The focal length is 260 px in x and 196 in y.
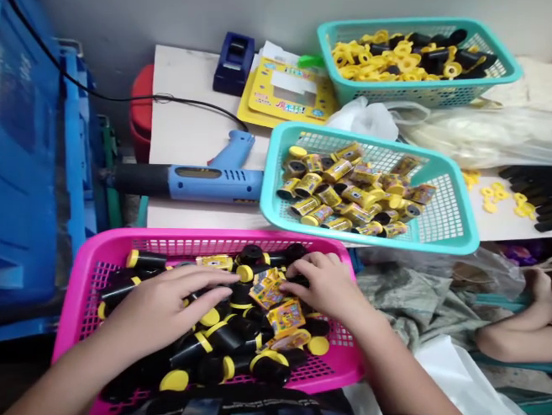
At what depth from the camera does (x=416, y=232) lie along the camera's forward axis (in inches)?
19.85

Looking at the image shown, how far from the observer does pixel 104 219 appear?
0.600m

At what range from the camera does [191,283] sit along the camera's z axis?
8.66 inches

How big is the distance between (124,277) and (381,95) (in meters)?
0.603

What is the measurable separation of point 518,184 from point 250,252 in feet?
2.352

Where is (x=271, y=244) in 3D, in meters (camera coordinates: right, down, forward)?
(-0.008, 0.075, 0.395)

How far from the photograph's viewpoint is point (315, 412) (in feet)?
0.593

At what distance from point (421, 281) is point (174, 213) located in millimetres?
596

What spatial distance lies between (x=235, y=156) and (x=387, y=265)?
0.523 m

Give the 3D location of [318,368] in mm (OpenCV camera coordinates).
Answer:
(56, 283, 316)

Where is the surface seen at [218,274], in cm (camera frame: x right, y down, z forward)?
(-5.6, 8.6, 24.5)

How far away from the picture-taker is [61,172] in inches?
16.28

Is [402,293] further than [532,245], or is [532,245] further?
[532,245]

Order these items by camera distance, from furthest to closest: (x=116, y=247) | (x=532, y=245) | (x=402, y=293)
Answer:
1. (x=532, y=245)
2. (x=402, y=293)
3. (x=116, y=247)

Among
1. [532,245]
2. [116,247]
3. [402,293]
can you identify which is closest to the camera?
[116,247]

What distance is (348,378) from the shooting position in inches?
11.43

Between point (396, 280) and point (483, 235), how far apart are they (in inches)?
9.03

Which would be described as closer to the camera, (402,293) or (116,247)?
(116,247)

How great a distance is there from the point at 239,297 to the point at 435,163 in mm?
475

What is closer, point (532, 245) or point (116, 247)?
point (116, 247)

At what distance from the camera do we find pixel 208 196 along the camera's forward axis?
39.7 cm

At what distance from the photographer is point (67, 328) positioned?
0.245 meters

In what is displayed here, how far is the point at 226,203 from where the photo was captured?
413mm
